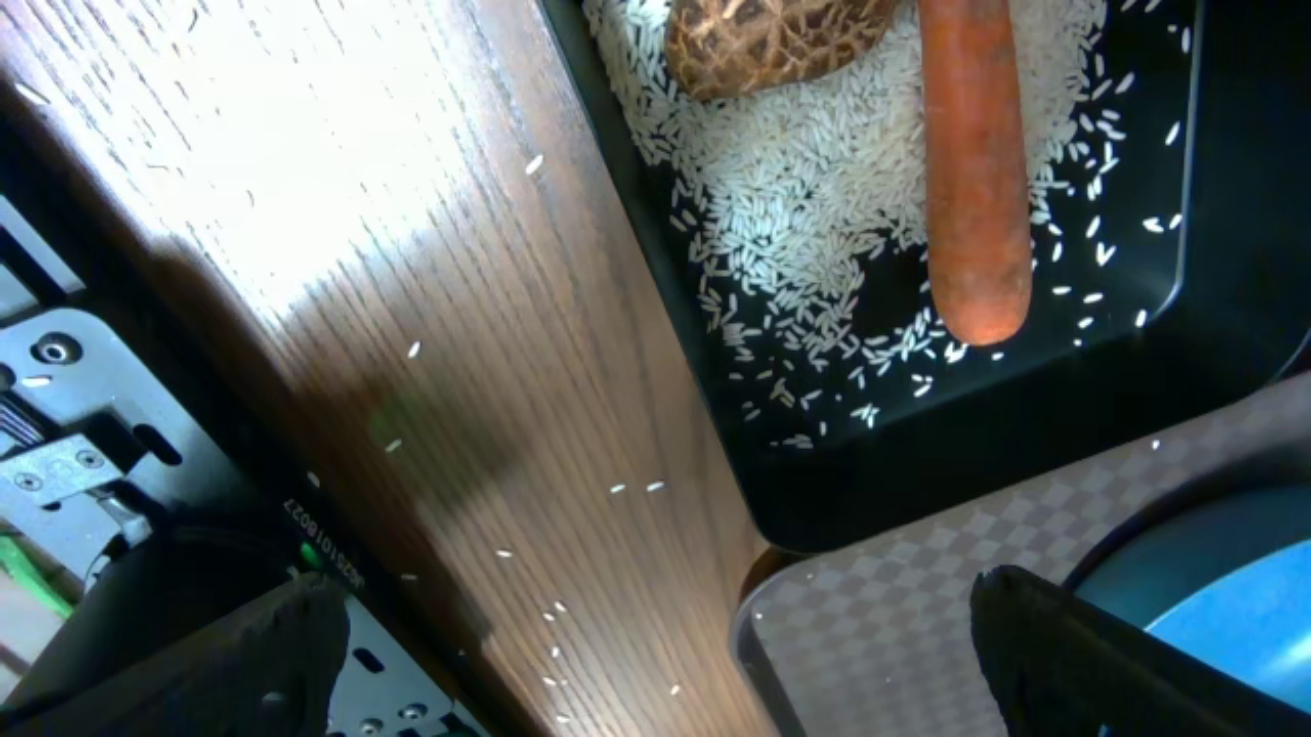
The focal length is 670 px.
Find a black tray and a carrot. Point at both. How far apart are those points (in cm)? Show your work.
Black tray: at (1017, 416), depth ≈ 24.2 cm
Carrot: at (980, 275), depth ≈ 19.2 cm
Offset across the image ≈ 5.8 cm
Depth offset = 24.2 - 19.2 = 5.0 cm
Total distance = sqrt(offset across the image^2 + depth offset^2) = sqrt(5.8^2 + 5.0^2) = 7.7 cm
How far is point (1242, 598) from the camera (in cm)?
33.9
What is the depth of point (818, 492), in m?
0.244
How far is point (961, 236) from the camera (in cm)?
18.9
